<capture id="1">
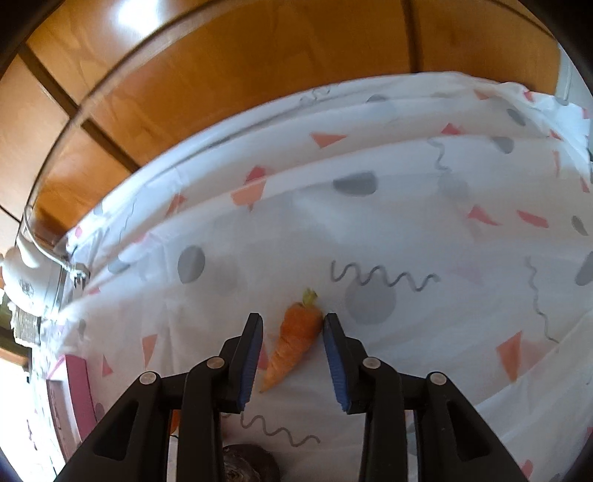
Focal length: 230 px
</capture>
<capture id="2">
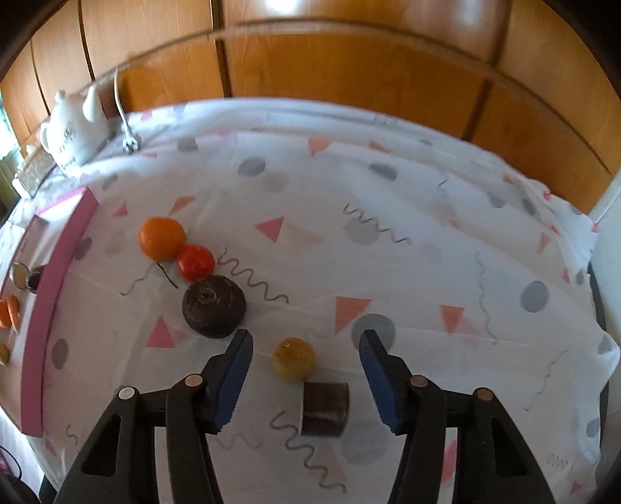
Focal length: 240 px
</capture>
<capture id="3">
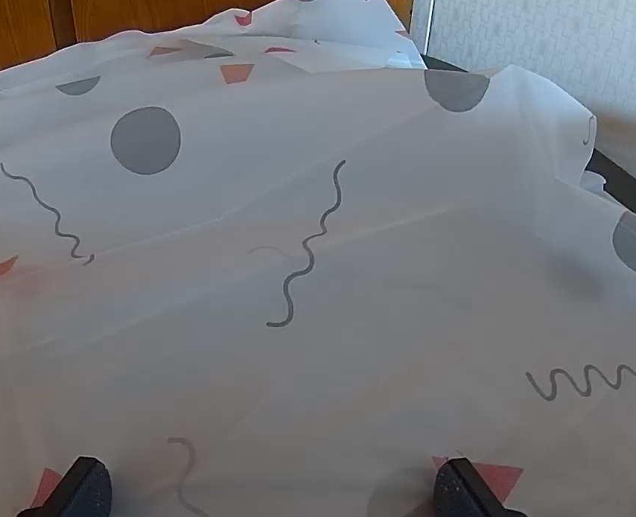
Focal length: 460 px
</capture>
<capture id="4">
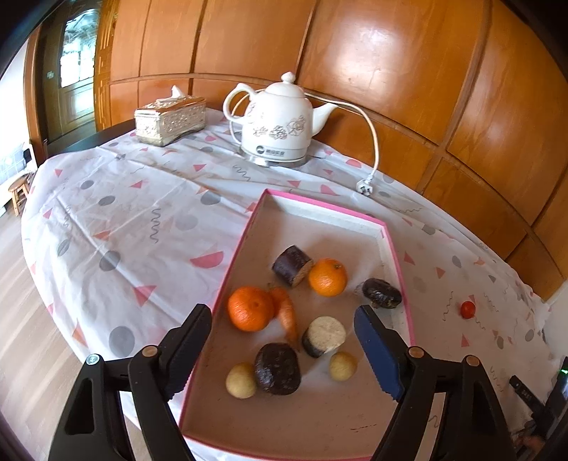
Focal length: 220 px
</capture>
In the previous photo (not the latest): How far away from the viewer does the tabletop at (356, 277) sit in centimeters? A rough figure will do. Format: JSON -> {"estimate_cm": 16}
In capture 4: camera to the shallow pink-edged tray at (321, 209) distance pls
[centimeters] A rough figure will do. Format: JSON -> {"estimate_cm": 30}
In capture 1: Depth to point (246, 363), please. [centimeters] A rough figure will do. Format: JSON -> {"estimate_cm": 8}
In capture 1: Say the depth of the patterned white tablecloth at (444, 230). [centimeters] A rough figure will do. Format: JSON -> {"estimate_cm": 12}
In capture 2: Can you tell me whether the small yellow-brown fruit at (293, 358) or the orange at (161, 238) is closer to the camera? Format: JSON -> {"estimate": "small yellow-brown fruit"}
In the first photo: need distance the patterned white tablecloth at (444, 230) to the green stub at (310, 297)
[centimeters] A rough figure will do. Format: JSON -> {"estimate_cm": 9}
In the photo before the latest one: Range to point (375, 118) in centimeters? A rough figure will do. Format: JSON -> {"estimate_cm": 19}
